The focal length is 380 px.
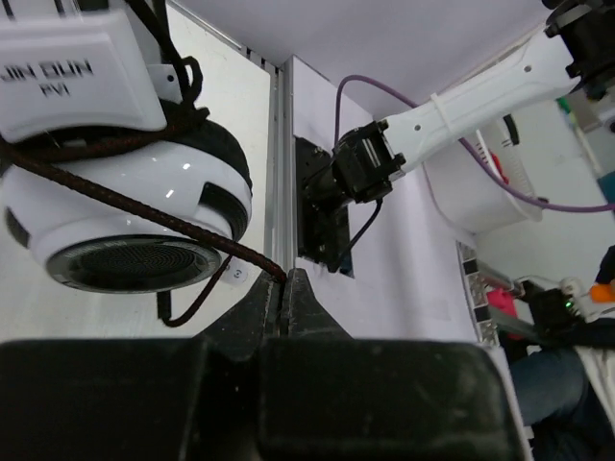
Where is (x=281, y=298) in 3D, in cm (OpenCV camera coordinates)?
(-0.6, 1.9, 11.0)

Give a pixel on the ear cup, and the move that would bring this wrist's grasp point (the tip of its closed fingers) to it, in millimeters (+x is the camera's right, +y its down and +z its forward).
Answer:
(144, 178), offset (-63, -41, 15)

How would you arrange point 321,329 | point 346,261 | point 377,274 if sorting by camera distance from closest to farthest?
1. point 321,329
2. point 346,261
3. point 377,274

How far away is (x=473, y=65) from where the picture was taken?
71.4cm

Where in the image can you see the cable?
(115, 197)

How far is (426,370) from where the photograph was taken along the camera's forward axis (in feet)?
0.11

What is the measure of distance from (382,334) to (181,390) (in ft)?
1.80

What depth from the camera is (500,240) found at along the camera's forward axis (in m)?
2.28

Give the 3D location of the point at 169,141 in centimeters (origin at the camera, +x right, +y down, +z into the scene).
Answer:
(-6.0, -4.2, 17.2)

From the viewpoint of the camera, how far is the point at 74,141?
6.13 inches

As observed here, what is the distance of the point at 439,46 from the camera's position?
673 mm

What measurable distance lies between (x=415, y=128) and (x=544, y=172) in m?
2.23

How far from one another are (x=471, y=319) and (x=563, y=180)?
1.85m

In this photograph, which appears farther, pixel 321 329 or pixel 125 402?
pixel 321 329

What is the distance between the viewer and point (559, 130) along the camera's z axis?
2223 mm

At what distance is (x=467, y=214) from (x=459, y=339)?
29.7 centimetres

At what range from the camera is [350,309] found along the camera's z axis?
1.707 feet

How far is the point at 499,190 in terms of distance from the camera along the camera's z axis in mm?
786

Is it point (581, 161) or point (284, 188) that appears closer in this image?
point (284, 188)
